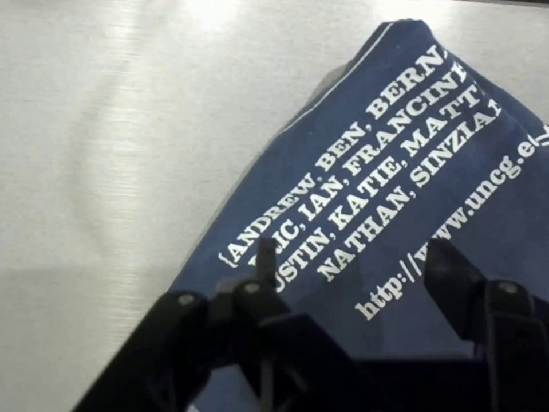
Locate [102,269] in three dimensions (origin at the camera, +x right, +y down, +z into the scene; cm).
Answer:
(-11.0, 4.1, 26.8)

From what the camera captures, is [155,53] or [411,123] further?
[155,53]

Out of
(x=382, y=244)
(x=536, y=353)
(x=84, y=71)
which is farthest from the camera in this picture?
(x=84, y=71)

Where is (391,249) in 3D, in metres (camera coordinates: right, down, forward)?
(0.062, 0.023, 0.225)

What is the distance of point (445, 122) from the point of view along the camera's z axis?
208mm

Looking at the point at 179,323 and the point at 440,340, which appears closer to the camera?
the point at 179,323

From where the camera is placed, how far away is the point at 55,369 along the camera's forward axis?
0.28 metres

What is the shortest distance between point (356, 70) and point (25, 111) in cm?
19.5

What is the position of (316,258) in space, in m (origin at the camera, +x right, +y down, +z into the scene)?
(0.023, 0.029, 0.229)

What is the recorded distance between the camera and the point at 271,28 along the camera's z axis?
24.4 cm

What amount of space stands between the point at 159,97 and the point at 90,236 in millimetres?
98

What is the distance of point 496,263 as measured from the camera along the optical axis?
0.744 feet

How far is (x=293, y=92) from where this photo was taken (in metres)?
0.25

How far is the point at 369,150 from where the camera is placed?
214 mm

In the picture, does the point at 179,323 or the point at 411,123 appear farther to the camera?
the point at 411,123

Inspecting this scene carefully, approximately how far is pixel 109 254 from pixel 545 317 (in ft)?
0.77

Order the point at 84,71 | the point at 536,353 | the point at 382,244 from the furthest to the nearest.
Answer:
the point at 84,71 > the point at 382,244 > the point at 536,353

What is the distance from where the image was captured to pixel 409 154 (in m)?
0.22

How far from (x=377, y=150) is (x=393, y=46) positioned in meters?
0.05

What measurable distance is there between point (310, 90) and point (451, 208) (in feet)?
0.34

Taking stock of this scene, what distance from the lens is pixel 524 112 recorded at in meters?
0.22

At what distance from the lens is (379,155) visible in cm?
21.6
